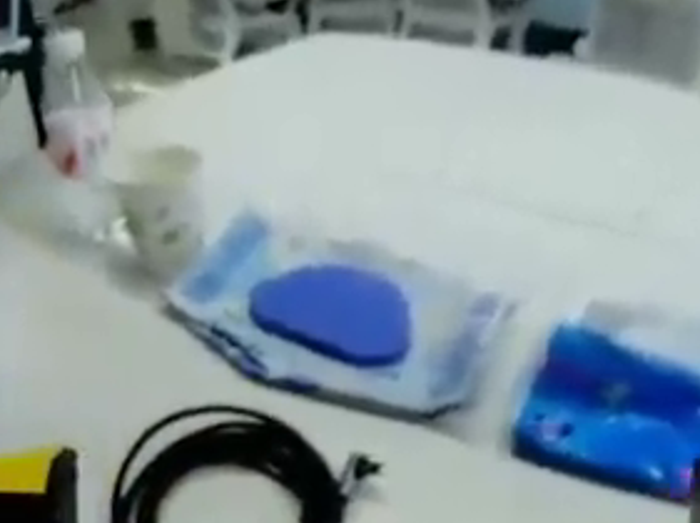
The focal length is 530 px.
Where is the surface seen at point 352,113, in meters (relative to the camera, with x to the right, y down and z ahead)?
(0.003, -0.192, 0.667)

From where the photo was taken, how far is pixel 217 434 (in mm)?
259

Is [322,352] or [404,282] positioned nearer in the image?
[322,352]

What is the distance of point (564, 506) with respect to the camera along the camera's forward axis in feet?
0.732

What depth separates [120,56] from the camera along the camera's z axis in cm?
423.3

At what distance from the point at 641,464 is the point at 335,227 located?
0.297 metres

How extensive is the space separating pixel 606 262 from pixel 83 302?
40.5 cm

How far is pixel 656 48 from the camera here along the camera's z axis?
168.8cm

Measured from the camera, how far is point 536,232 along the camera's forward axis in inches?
16.63

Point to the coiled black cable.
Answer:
(225, 511)

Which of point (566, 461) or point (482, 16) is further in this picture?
point (482, 16)

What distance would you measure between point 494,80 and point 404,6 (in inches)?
77.98

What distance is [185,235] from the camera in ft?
1.222

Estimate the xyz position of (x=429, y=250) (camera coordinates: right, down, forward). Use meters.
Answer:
(0.062, -0.008, 0.406)

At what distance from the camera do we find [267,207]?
46.7 cm

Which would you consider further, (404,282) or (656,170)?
(656,170)

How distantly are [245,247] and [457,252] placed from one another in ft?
0.528

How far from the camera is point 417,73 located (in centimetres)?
82.5
